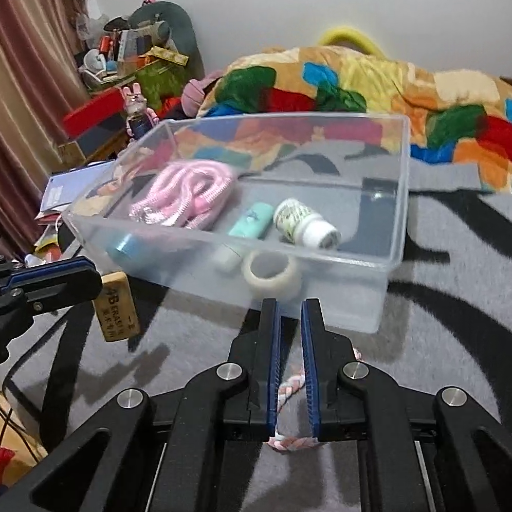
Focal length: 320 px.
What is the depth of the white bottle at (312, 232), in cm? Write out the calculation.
Real size ≈ 5.2 cm
Edges: (276, 209), (334, 246)
Apparent size = √((334 − 276)² + (246 − 209)²) = 69 px
Distance = focal length × real size / apparent size = 320 × 5.2 / 69 = 24.1 cm
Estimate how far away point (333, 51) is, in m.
0.79
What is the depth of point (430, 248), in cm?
22.3
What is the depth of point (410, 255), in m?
0.22
